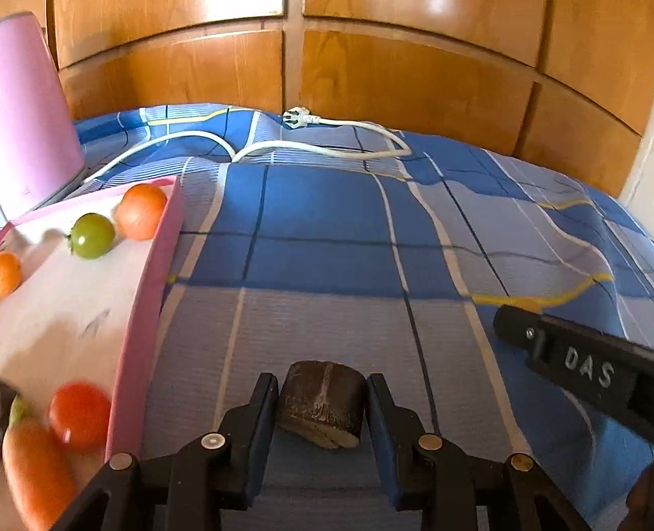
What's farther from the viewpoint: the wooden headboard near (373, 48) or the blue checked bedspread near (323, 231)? The wooden headboard
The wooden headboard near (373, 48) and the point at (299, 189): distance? Approximately 271 millimetres
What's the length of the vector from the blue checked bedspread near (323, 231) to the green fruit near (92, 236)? Approximately 159 millimetres
